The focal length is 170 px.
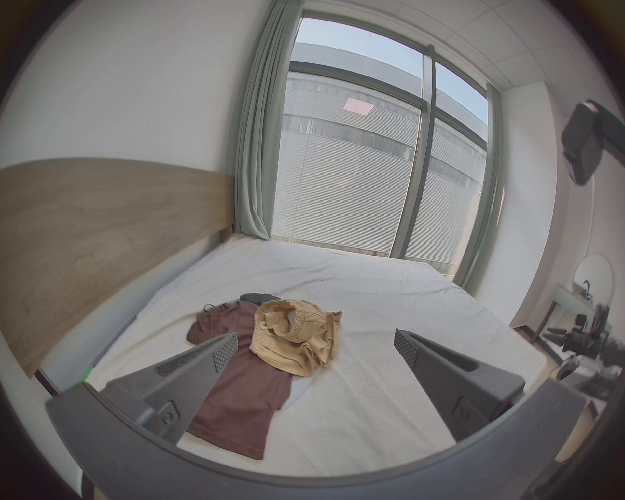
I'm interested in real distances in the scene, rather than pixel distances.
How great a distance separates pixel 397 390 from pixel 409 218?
4.996 feet

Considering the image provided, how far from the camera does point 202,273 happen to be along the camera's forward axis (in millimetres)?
696

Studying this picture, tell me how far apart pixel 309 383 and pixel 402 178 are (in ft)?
5.902

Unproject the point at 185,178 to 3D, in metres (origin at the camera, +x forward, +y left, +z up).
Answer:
(0.636, 0.591, 0.333)

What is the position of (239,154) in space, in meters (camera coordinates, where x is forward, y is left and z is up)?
(1.100, 0.543, 0.714)

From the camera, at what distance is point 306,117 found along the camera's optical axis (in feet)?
4.088

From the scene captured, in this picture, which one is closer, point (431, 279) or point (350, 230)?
point (431, 279)

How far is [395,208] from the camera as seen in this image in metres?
1.583

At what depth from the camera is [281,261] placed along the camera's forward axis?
101.1cm

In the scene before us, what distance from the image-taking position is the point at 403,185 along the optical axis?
1.512m

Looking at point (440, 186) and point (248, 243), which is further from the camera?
point (440, 186)

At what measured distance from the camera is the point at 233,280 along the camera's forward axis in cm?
70.7

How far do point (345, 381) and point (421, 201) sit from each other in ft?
5.566

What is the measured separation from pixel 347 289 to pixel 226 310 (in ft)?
1.918

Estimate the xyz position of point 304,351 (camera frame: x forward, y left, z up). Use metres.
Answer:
(0.405, 0.020, -0.269)

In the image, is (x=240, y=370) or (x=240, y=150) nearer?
(x=240, y=370)

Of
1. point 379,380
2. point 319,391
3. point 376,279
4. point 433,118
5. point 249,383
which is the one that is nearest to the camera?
point 249,383

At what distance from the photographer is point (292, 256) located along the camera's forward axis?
1.137 metres

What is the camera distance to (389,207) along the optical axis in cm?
157.3

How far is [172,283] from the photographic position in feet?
1.908

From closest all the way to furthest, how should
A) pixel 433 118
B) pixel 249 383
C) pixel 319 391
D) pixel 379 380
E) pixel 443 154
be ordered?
pixel 249 383, pixel 319 391, pixel 379 380, pixel 433 118, pixel 443 154

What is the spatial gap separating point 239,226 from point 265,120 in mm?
865

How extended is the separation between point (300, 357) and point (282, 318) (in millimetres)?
127
